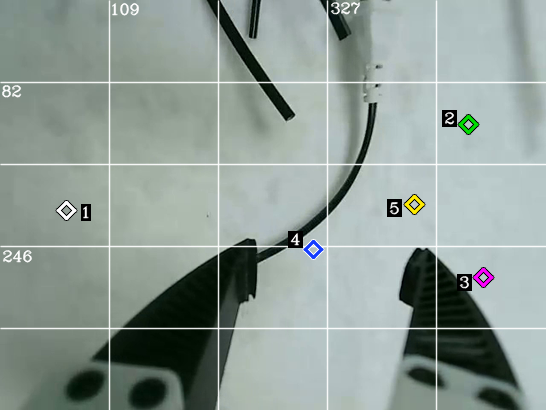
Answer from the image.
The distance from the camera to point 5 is 8in.
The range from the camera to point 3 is 8in.
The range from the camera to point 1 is 8in.
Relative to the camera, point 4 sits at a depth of 8in.
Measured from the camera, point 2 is 7in away.
